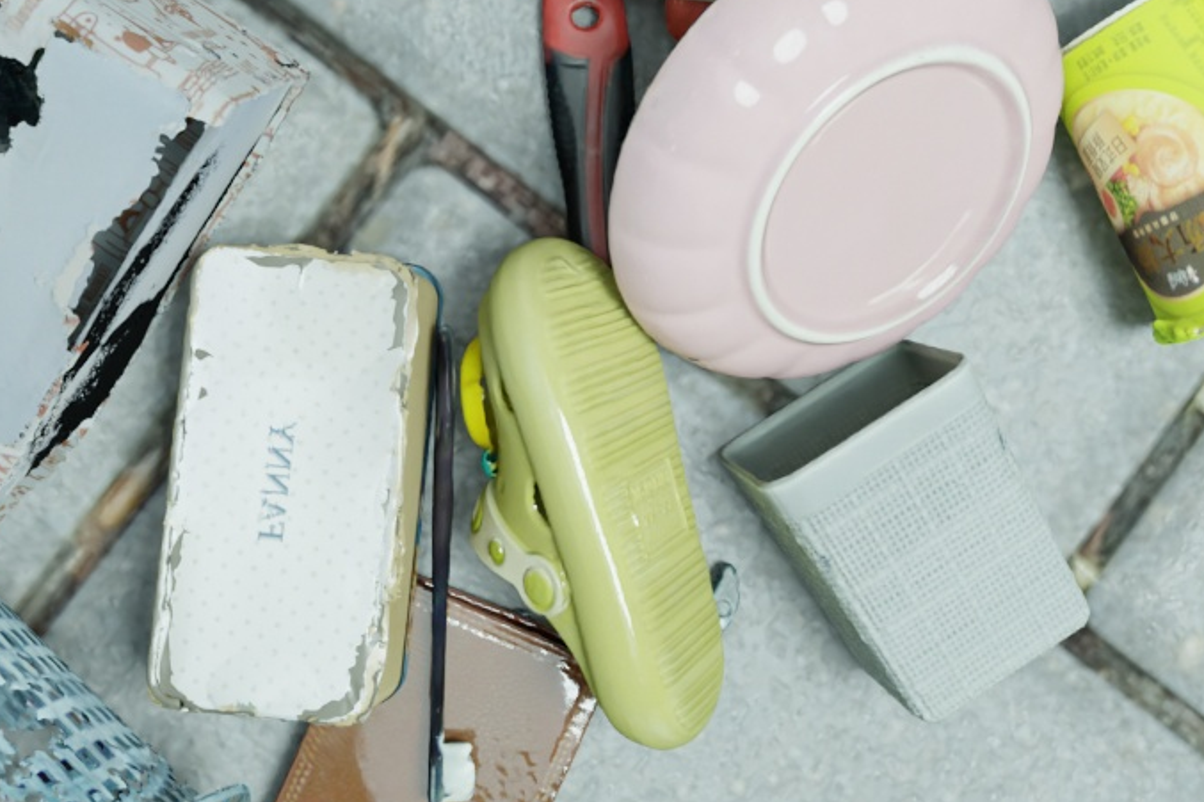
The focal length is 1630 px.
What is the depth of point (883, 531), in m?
0.582
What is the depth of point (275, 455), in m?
0.566
